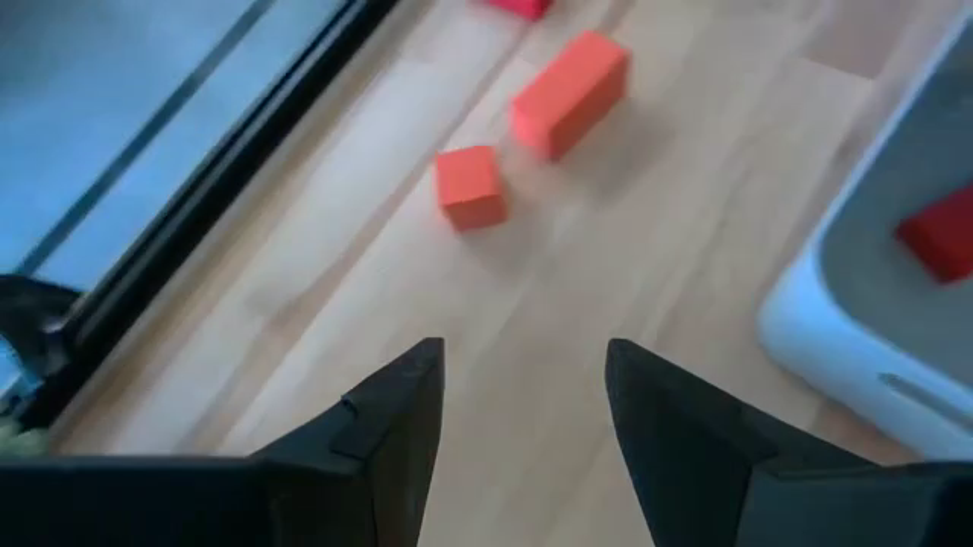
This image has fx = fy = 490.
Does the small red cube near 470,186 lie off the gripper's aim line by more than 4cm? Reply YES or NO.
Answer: NO
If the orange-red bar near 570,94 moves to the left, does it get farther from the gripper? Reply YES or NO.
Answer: NO
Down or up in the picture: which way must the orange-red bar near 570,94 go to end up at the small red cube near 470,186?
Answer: down
